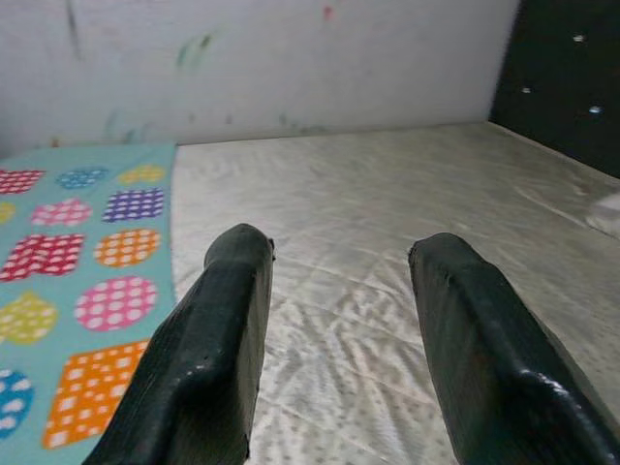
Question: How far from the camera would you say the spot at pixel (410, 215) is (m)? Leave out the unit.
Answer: 0.944

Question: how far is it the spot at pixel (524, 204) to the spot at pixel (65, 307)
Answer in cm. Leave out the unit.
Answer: 103.9

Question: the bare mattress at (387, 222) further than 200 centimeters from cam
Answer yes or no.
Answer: No

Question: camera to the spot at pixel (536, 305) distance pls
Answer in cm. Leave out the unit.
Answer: 69.7

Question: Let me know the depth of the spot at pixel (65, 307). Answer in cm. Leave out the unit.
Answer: 66.3

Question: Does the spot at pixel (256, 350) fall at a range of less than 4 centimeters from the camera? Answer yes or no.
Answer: No

